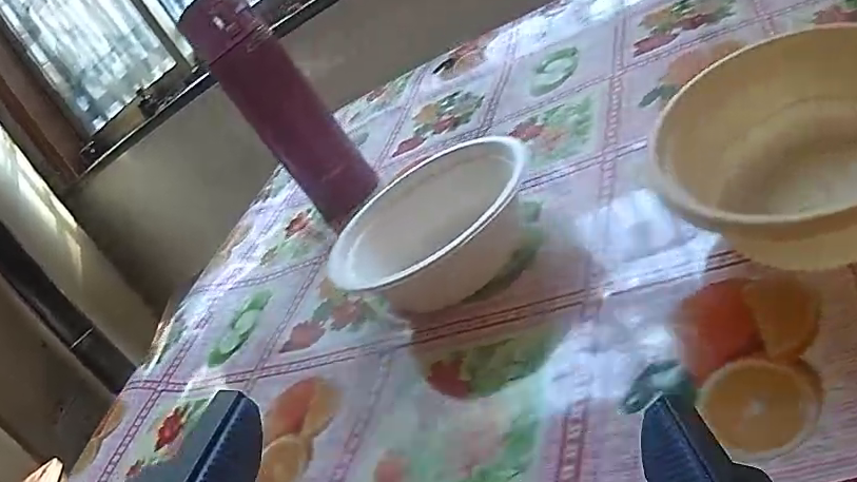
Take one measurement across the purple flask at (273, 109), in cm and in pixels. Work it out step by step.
True size: about 6.1 cm
Edges: (252, 126), (309, 82)
Apparent size = sqrt((309 - 252)^2 + (126 - 82)^2) = 72 px
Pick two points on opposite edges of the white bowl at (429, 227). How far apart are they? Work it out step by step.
True size: about 10.8 cm
Edges: (354, 293), (526, 169)
Apparent size = sqrt((526 - 354)^2 + (293 - 169)^2) = 212 px
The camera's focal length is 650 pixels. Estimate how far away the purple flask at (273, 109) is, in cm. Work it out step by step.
Depth = focal length * true size / apparent size = 650 * 6.1 / 72 = 55.1 cm
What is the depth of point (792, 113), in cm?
28.7
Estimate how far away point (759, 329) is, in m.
0.23
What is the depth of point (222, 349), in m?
0.49
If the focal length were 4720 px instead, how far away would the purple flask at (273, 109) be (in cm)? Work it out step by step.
Depth = focal length * true size / apparent size = 4720 * 6.1 / 72 = 399.9 cm
